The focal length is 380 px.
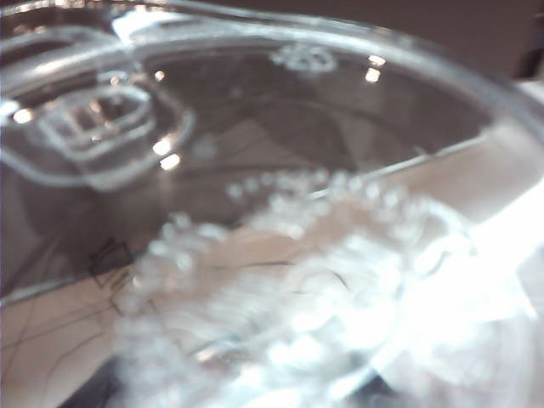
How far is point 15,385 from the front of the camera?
0.30 meters

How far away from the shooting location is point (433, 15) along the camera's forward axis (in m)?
0.37

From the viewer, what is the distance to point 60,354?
0.32 metres

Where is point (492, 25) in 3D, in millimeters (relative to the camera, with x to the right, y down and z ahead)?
(229, -192, 415)

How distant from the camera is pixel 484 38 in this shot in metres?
0.42

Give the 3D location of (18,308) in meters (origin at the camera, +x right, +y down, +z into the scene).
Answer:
(-0.238, 0.095, 0.353)

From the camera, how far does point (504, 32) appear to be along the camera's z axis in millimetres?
430

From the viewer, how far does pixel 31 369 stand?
30.7 cm

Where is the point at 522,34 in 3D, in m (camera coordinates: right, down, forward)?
(0.280, -0.197, 0.445)

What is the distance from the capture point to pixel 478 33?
413 millimetres

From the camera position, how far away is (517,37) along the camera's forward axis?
17.49 inches

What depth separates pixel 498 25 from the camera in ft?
1.38
